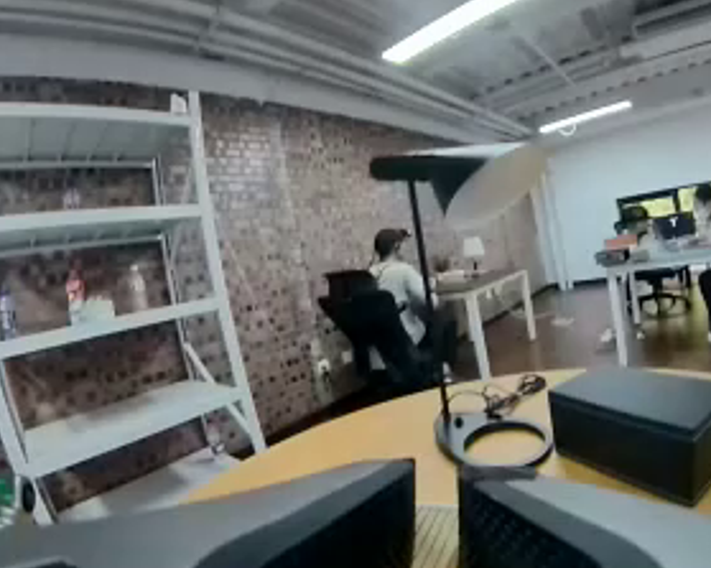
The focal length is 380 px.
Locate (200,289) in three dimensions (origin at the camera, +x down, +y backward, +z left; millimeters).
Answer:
(32, -2330, 943)

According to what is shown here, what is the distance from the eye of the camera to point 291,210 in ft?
9.572

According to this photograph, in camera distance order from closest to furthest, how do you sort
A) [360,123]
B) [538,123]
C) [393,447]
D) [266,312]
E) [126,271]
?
[393,447]
[126,271]
[266,312]
[360,123]
[538,123]

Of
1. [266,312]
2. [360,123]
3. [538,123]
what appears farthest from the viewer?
[538,123]

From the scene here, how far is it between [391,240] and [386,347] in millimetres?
818

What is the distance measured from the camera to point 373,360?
234.9 centimetres

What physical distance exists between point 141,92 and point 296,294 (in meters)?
1.707

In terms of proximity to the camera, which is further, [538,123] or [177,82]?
[538,123]

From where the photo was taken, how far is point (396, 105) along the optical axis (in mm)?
3978

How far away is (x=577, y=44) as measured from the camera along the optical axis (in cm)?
333.7

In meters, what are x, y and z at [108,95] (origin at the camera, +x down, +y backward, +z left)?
(-1.128, -2.124, 1.565)

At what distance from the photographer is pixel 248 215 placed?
267.5cm

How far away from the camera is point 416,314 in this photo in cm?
251.3

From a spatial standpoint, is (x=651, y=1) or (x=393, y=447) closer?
(x=393, y=447)

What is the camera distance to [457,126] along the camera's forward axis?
478.7 centimetres

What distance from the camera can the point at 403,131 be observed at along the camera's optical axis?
4106 mm

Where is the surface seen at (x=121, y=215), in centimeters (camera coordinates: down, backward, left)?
(-27.1, -150.0, 96.3)

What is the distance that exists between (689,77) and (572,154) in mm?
2071

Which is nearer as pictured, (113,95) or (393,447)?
(393,447)

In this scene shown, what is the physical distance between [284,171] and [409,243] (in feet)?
4.974

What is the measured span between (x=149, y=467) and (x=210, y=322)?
908 mm

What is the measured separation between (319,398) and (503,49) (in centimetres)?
386.6

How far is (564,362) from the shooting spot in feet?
8.979
